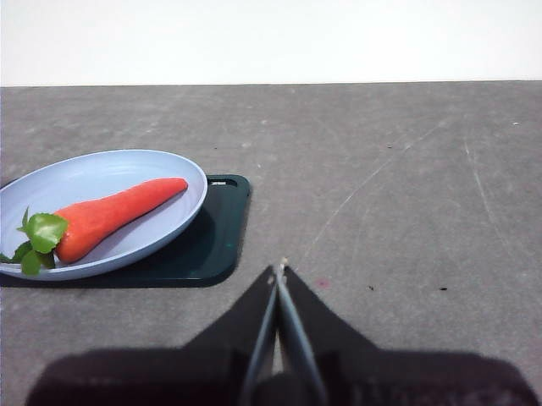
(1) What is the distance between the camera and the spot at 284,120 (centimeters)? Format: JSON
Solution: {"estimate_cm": 57.4}
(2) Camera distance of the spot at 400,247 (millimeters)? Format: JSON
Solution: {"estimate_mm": 323}
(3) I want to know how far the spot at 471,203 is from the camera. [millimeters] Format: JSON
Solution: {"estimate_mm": 375}
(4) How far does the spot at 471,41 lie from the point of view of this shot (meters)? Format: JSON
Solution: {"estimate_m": 0.679}
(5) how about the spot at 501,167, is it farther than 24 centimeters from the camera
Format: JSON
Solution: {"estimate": true}
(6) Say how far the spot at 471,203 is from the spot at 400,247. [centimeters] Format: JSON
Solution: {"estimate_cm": 10.7}
